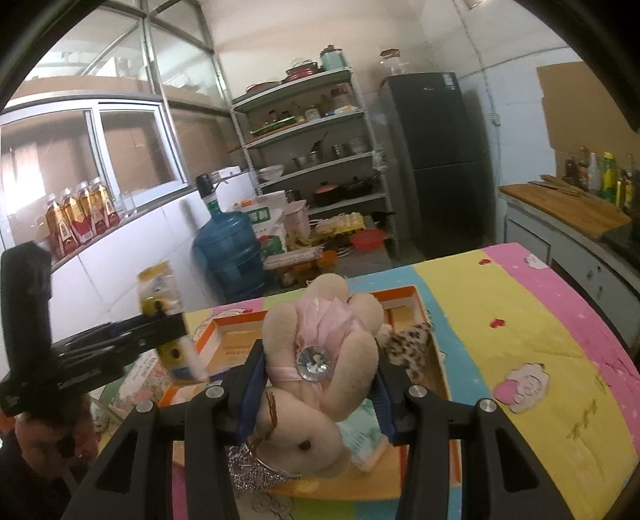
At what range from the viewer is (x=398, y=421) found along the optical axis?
0.221ft

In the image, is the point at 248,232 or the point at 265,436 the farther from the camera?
the point at 248,232

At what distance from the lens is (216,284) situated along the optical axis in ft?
3.655

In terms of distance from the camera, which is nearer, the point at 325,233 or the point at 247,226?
the point at 247,226

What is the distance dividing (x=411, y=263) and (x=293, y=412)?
198.0cm

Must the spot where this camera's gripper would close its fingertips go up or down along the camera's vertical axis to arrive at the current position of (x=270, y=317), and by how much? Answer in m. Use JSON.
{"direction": "up", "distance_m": 0.019}

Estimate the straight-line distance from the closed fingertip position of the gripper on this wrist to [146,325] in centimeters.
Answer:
12.7

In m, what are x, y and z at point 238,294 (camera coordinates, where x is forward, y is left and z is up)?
(1.107, 0.368, -0.073)

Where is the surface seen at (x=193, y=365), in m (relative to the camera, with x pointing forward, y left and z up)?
(0.175, 0.101, -0.071)

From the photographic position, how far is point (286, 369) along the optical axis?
96 millimetres

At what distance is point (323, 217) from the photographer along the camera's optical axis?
6.599ft

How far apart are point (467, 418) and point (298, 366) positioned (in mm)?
70

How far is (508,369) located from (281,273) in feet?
3.190

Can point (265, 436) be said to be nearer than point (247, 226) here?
Yes

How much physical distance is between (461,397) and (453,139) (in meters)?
1.859

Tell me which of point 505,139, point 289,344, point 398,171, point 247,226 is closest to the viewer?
point 289,344

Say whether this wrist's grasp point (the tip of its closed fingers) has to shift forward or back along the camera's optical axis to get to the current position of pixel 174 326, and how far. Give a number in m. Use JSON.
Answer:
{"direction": "forward", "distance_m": 0.037}

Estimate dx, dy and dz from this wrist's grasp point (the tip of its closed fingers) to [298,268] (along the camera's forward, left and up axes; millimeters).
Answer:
(902, 80, 81)

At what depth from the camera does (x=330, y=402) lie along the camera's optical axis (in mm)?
89

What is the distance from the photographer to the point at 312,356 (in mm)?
99

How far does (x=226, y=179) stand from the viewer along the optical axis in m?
1.418

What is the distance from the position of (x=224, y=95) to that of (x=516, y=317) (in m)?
2.504

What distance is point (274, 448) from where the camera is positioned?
7.8 centimetres

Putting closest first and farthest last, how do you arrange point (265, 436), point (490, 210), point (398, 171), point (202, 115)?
1. point (265, 436)
2. point (202, 115)
3. point (490, 210)
4. point (398, 171)

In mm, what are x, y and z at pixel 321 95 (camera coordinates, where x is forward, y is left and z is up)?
(1723, -36, 1628)

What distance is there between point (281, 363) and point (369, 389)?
3.8 cm

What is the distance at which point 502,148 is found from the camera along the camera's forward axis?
121.2 cm
